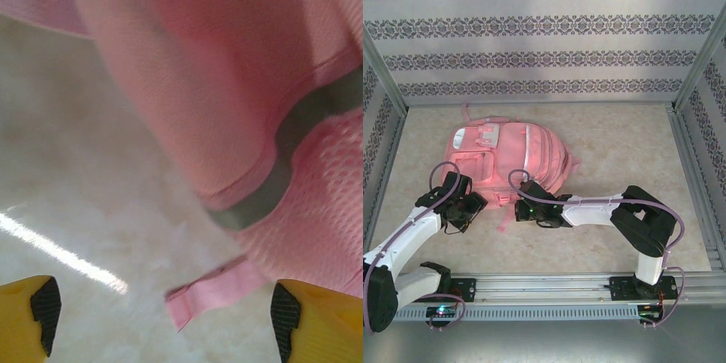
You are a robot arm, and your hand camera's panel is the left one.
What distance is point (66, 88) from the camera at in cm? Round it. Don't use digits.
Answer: Twelve centimetres.
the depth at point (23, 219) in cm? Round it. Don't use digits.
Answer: Thirteen centimetres.
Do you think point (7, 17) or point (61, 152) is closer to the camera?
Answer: Point (7, 17).
